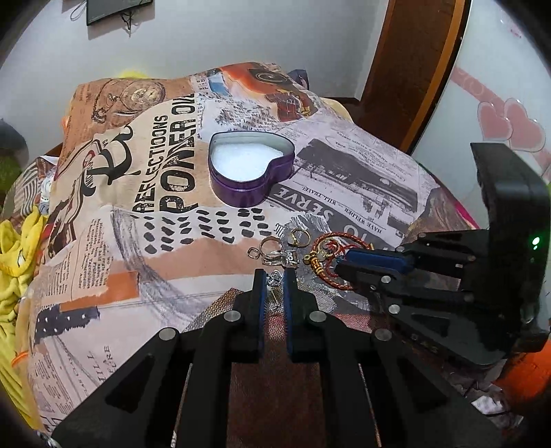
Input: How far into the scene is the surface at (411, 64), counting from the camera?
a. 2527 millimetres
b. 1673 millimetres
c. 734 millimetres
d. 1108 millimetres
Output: d
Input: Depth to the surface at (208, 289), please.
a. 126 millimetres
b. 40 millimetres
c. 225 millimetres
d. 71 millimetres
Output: a
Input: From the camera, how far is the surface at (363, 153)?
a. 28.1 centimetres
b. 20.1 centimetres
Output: a
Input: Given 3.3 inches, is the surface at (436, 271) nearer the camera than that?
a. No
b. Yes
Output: a
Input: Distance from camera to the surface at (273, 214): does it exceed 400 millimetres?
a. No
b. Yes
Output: a
